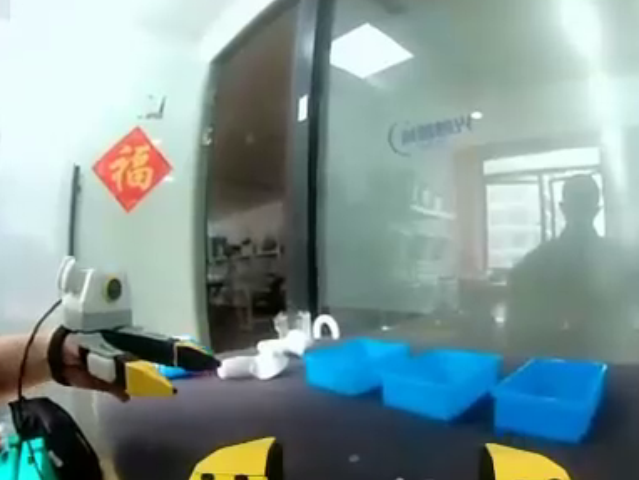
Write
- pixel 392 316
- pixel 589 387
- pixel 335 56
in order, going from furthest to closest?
pixel 335 56
pixel 392 316
pixel 589 387

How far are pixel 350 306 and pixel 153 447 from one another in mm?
726

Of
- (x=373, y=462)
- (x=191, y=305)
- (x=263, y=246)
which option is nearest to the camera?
(x=373, y=462)

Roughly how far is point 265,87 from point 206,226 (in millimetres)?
782

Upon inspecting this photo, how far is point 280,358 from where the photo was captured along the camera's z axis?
0.62 meters

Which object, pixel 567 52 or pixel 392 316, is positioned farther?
pixel 392 316

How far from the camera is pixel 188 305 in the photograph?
1763mm

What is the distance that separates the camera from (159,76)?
1.71 metres

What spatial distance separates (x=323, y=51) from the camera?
3.691ft

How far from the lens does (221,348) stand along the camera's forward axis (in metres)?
1.76

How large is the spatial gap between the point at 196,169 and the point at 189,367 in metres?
1.68

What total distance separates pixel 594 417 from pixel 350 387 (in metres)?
0.35

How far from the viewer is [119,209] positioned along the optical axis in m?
1.59

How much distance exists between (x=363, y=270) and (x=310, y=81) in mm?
649

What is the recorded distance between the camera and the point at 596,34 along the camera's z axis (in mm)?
487

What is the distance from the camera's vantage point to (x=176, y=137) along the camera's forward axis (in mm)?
1771

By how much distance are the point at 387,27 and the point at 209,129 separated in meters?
1.25

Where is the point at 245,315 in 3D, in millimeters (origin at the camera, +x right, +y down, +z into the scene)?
(-356, 342, 1618)

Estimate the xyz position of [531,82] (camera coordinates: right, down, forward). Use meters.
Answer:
(0.429, -0.357, 0.611)

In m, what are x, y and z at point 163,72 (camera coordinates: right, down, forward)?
(-0.922, -0.953, 1.723)

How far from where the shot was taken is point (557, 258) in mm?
569

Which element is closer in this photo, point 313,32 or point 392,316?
point 392,316

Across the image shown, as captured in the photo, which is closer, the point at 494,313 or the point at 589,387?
the point at 589,387
